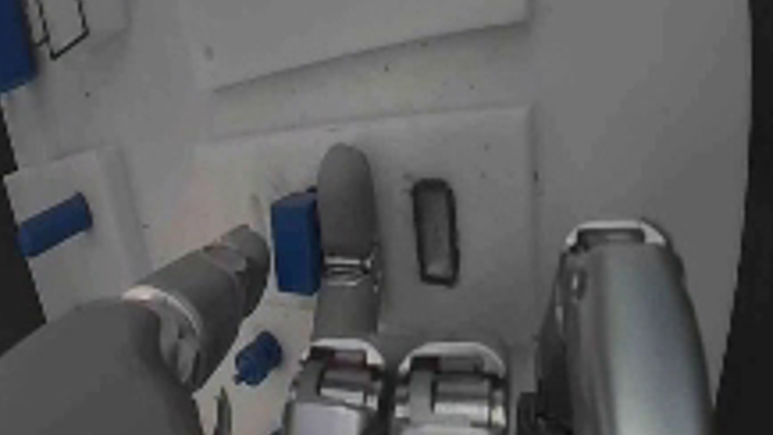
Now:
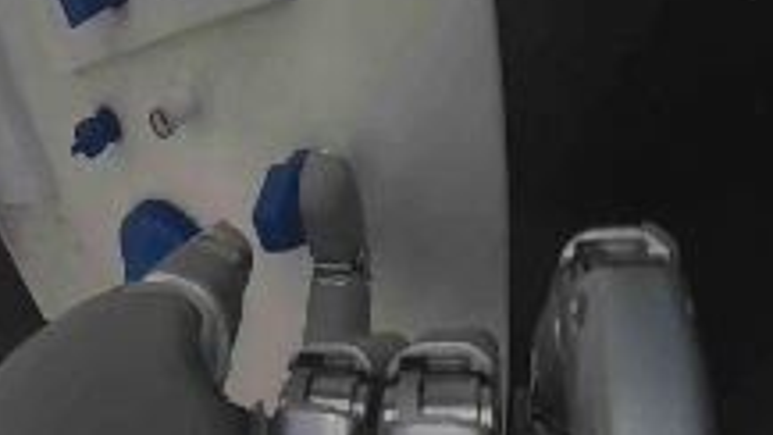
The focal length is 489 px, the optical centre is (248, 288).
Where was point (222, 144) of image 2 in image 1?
hidden
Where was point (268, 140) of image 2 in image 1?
out of view
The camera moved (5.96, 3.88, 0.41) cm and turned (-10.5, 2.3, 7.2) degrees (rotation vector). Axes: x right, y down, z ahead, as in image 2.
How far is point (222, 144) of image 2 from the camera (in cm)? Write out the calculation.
Same point in image 1: hidden, so can't triangulate
Depth: about 16.2 cm
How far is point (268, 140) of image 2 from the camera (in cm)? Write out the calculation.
Same point in image 1: out of view, so can't triangulate
Depth: about 14.8 cm
